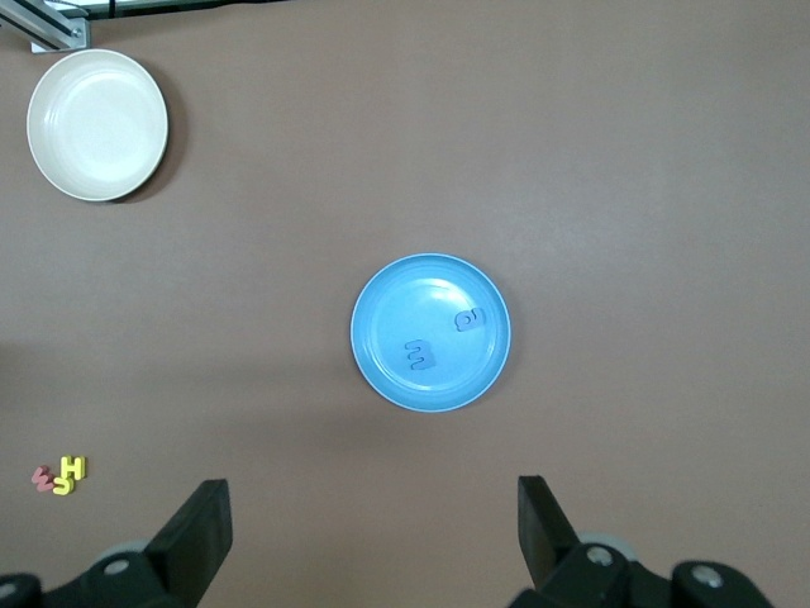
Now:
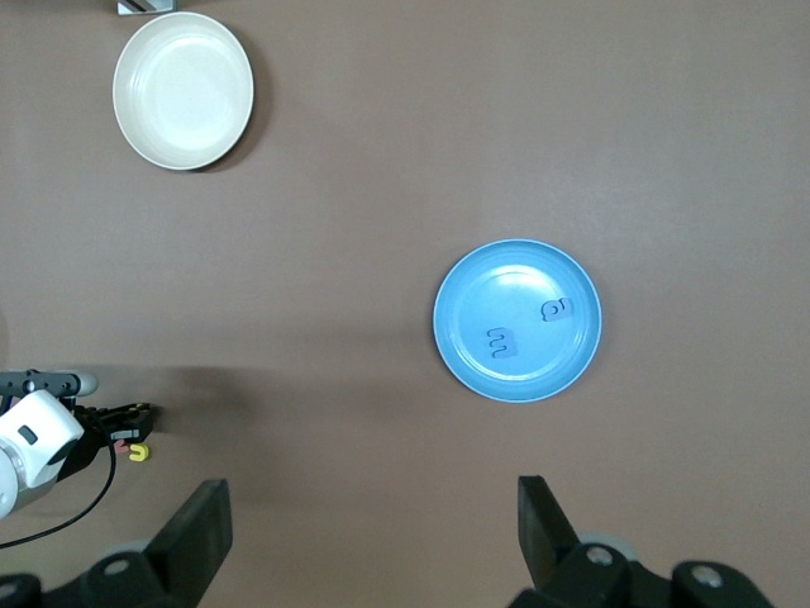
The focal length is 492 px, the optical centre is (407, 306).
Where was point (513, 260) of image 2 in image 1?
[425, 274]
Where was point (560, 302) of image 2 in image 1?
[472, 312]
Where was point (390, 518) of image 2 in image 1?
[322, 537]
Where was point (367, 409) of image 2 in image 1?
[294, 428]
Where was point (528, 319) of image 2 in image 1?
[443, 330]
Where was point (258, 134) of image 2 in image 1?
[176, 164]
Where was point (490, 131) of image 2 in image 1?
[396, 152]
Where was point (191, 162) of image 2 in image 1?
[109, 193]
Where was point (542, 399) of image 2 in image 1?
[462, 408]
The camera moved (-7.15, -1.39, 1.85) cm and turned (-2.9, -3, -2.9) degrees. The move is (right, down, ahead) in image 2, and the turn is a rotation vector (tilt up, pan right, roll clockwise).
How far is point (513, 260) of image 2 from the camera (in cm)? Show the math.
In image 1: (425, 274)
Lens distortion: small
Corrected for the turn = (425, 274) rotated by (2.9, 3, 2.9) degrees = (453, 250)
Shift in x = 453 − 513 = -60 px
Pixels from centre = 453 − 407 = 46 px
Depth = (focal length × move right − pixels from centre × move ahead) ÷ shift = (492 × (-7.15) − 46 × 1.85) ÷ (-60) = (-3517.8 − 85.1) ÷ (-60) = -3602.9 ÷ (-60) = 60.0 cm
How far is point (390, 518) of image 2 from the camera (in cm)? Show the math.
In image 1: (322, 537)
Lens distortion: small
Corrected for the turn = (322, 537) rotated by (2.9, 3, 2.9) degrees = (339, 502)
Shift in x = 339 − 390 = -51 px
Pixels from centre = 339 − 407 = -68 px
Depth = (focal length × move right − pixels from centre × move ahead) ÷ shift = (492 × (-7.15) − (-68) × 1.85) ÷ (-51) = (-3517.8 − (-125.8)) ÷ (-51) = -3392 ÷ (-51) = 66.5 cm
